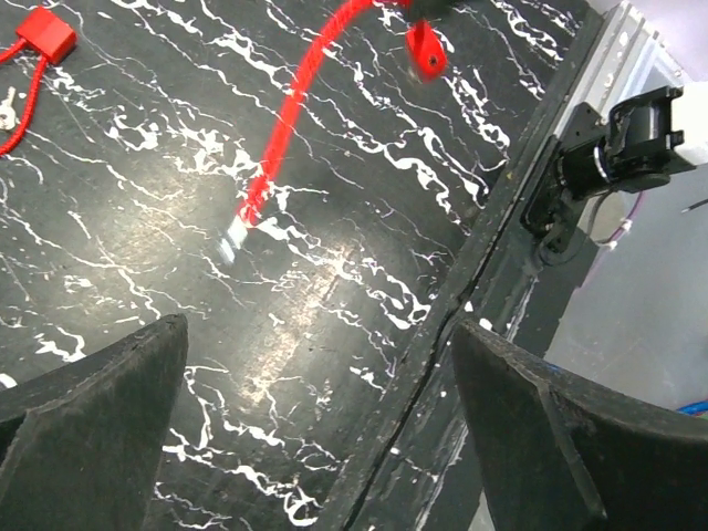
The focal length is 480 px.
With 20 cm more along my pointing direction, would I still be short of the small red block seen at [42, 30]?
yes

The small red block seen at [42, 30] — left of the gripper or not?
yes

